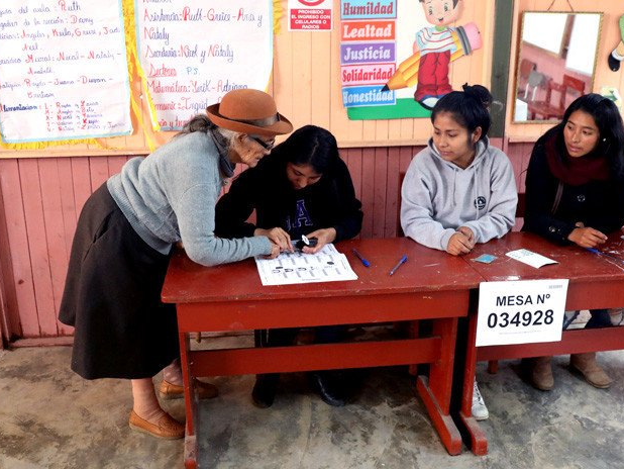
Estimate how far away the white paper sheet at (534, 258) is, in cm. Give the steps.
Edges: (505, 253), (557, 262)
Physical span ≈ 21.4 cm
Span in the image = √((557 - 505)² + (262 - 253)²) = 53 px
Focal length ≈ 610 px
Depth = focal length × physical span / span in the image = 610 × 21.4 / 53 = 246.3 cm
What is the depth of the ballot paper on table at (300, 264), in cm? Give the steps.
Edges: (256, 267), (348, 262)
Physical span ≈ 34.9 cm
Span in the image = √((348 - 256)² + (267 - 262)²) = 92 px
Depth = focal length × physical span / span in the image = 610 × 34.9 / 92 = 231.4 cm
